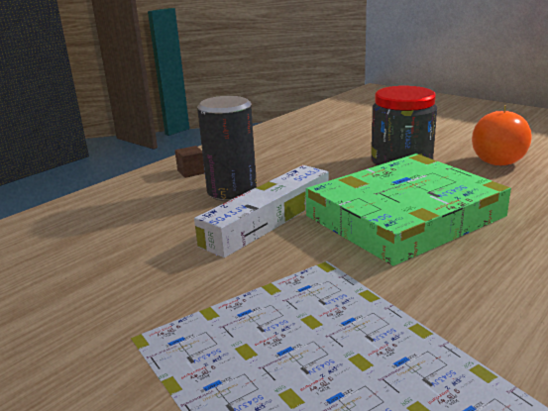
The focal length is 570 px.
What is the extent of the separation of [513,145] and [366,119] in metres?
0.327

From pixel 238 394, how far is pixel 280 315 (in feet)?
0.334

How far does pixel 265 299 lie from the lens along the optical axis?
1.753 feet

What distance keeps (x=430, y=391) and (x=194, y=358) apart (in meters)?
0.187

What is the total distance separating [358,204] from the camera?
0.626 meters

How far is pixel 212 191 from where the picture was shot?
740 millimetres

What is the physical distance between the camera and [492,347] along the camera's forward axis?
0.454 metres

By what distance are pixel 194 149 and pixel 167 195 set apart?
9.7 centimetres

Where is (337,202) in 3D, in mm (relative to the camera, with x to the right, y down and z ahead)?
(70, -3, 633)

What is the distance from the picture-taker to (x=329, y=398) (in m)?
0.414

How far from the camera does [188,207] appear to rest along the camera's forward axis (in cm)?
73.1

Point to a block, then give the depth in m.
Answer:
(189, 161), 0.815 m

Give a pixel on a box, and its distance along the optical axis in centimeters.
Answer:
(406, 206), 61.5 centimeters

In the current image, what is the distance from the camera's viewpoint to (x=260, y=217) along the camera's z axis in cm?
63.8

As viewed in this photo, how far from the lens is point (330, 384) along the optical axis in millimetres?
427

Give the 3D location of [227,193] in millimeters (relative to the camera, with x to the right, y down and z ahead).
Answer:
(-59, -15, 732)
